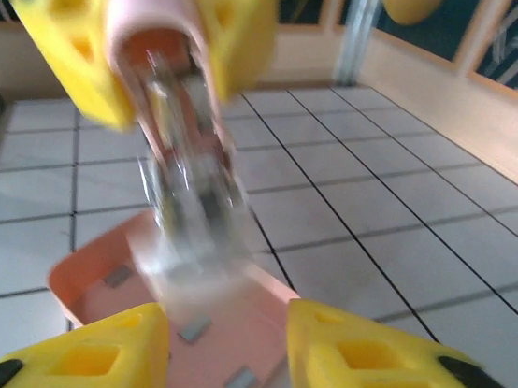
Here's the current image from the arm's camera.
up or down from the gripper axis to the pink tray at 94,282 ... down
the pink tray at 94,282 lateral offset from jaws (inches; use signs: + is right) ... -4.5
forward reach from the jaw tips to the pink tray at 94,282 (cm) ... 19.2
